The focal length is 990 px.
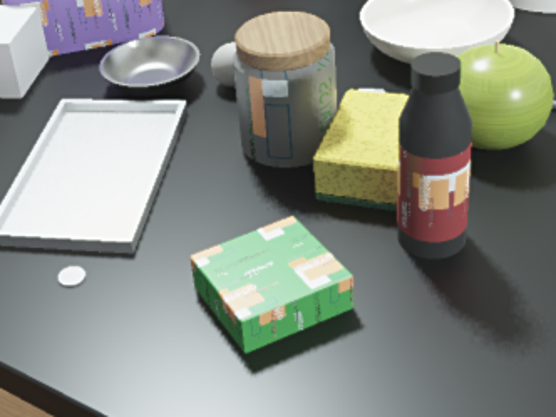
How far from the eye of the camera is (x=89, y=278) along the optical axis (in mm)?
708

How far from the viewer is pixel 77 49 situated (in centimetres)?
98.6

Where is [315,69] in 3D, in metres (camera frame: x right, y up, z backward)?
(0.028, 0.104, -0.751)

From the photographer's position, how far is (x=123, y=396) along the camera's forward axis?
62.0 centimetres

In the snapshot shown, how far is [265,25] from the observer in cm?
77.3

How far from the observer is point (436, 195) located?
67.5 cm

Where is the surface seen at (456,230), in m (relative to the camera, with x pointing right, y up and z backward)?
(0.118, -0.014, -0.699)

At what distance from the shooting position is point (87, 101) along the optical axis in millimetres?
884

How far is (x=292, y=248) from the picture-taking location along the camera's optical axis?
0.679 meters

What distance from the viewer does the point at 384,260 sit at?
0.710 metres

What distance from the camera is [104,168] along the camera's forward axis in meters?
0.813

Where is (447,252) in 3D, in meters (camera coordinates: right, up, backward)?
(0.113, -0.029, -0.707)
